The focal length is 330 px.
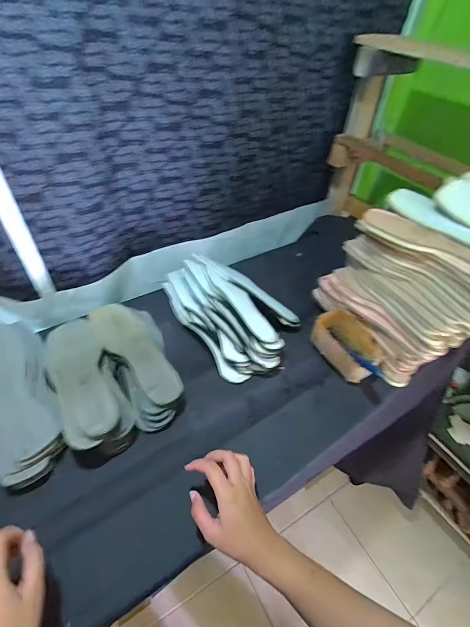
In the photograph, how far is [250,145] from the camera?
2.794 ft

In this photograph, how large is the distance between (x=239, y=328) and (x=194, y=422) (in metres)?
0.180

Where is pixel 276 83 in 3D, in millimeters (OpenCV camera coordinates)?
(102, -564, 813)

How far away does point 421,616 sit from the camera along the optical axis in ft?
3.539

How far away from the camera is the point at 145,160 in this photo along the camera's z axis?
2.432 ft

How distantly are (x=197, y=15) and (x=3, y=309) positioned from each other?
0.746m

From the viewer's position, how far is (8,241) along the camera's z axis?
64.7 centimetres

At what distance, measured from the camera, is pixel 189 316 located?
66.7 centimetres

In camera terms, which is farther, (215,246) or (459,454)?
(215,246)

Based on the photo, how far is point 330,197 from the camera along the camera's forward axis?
1.145m

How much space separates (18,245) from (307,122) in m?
0.785

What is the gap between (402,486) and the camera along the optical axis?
42.14 inches

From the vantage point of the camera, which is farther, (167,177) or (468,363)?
(468,363)

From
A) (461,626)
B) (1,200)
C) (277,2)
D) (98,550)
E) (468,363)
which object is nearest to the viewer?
(98,550)

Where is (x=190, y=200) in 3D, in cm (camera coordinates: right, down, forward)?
(-11.7, -29.9, 88.1)

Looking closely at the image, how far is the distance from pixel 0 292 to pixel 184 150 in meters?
0.520

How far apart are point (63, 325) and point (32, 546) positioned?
1.144ft

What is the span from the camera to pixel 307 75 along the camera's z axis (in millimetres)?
837

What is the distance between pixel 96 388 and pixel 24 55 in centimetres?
53.1

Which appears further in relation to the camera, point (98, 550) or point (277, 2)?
point (277, 2)

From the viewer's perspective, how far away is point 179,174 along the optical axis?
31.73 inches

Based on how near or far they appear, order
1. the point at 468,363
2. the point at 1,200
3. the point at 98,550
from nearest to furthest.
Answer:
the point at 98,550 → the point at 1,200 → the point at 468,363

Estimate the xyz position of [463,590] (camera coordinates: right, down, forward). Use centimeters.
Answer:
(77.9, 94.3, 113.1)
